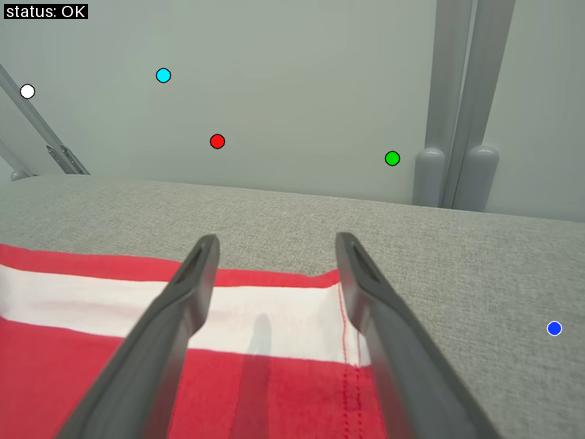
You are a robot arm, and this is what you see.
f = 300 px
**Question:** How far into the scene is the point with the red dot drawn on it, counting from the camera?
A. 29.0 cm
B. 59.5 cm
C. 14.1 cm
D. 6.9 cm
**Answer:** B

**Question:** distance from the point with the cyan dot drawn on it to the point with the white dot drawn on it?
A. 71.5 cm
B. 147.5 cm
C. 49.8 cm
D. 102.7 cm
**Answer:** C

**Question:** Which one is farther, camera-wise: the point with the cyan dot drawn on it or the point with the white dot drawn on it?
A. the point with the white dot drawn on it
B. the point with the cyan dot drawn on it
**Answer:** A

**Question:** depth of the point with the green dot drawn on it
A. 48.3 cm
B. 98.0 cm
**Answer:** A

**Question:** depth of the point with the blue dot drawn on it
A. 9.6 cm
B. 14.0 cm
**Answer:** B

